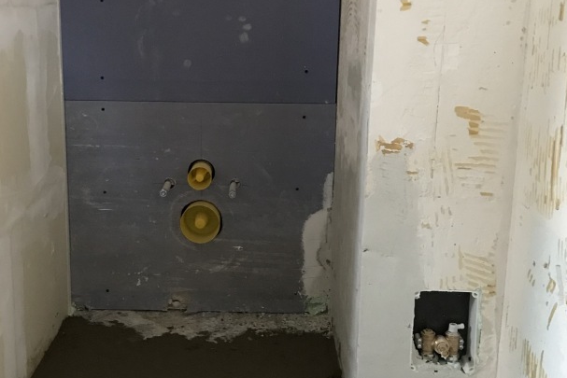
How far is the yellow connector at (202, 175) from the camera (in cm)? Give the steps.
Edges: (200, 159), (200, 190)
Physical size ≈ 8.3 cm
Apparent size = 190 - 159 = 31 px
Focal length ≈ 770 px
Distance = focal length · physical size / apparent size = 770 · 8.3 / 31 = 206.2 cm
